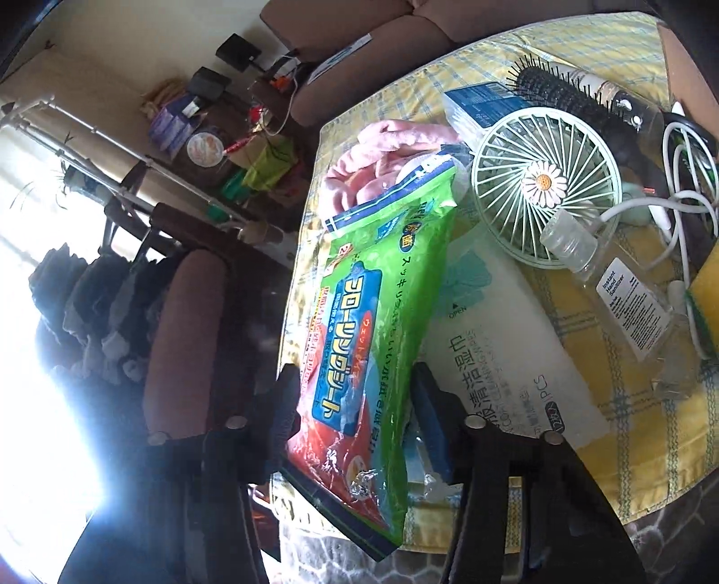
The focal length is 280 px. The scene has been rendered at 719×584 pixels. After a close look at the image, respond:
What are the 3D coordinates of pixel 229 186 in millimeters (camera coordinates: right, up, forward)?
(-681, 618, 1329)

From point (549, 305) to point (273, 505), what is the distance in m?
0.237

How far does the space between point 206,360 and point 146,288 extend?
0.281 meters

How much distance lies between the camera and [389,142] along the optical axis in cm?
19.7

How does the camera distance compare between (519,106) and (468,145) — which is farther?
(468,145)

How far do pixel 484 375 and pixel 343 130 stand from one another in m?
0.384

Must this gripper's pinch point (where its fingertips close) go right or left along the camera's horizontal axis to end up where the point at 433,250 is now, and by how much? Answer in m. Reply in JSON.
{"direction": "right", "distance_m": 0.037}

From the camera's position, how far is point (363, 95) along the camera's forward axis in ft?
2.349

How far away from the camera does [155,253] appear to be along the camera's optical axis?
2.137ft

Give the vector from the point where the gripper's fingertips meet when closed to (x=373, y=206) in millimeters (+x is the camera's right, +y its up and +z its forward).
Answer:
(13, 100, 56)

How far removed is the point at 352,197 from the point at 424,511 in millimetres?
232

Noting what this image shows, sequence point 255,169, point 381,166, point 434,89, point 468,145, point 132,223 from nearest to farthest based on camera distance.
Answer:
point 468,145 < point 381,166 < point 434,89 < point 132,223 < point 255,169

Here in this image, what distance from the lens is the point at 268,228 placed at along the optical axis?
102.5cm

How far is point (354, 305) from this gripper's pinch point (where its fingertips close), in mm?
39

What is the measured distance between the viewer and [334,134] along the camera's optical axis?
0.374 m

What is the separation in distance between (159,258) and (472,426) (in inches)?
34.30

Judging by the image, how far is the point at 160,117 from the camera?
104.5 cm

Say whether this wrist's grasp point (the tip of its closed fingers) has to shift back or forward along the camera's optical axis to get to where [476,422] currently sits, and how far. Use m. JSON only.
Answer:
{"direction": "back", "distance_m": 0.054}

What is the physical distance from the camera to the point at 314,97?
0.744 meters

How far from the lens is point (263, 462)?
0.221ft

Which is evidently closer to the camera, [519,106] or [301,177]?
[519,106]

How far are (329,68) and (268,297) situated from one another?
2.639 ft

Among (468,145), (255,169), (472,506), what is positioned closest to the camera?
(472,506)

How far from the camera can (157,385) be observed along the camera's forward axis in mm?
496

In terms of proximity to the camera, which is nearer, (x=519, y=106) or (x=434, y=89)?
(x=519, y=106)

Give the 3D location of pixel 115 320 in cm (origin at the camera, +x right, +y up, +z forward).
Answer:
(-62.0, -5.9, 52.2)

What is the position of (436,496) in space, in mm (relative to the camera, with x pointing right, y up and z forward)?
(43, -102, 112)
